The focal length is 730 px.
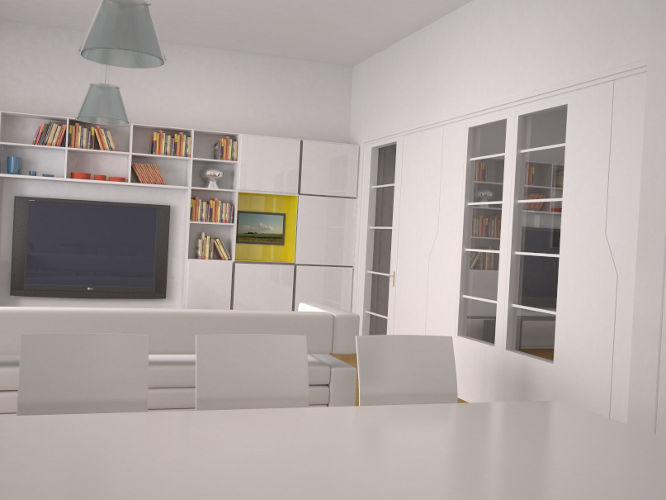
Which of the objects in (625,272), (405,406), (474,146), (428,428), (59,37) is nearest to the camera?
(428,428)

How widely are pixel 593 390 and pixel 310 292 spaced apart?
439cm

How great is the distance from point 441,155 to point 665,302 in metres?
3.18

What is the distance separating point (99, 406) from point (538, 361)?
11.6 ft

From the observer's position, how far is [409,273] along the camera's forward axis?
24.5 feet

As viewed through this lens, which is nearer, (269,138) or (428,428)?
(428,428)

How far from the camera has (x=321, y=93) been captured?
358 inches

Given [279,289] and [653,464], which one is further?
[279,289]

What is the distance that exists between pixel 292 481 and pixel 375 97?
7.03m

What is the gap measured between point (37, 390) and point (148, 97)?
6187 mm

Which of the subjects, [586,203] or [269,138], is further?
[269,138]

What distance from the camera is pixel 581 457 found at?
7.39 feet

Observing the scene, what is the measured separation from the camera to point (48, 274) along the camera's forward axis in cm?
792

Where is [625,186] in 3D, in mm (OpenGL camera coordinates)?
(1831, 399, -4631)

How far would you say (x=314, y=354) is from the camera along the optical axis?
5254 millimetres

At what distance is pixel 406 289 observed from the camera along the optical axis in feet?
24.6

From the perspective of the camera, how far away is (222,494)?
1760 mm

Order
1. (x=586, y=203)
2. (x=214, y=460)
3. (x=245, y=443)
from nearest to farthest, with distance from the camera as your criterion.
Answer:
(x=214, y=460) → (x=245, y=443) → (x=586, y=203)

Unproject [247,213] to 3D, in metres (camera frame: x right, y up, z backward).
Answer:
(-1.03, 0.43, -8.73)

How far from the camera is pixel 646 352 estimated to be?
419 cm

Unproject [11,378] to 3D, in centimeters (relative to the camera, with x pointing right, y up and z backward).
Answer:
(-182, -73, -412)

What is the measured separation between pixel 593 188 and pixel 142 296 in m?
5.24

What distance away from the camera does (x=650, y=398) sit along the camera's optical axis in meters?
4.15
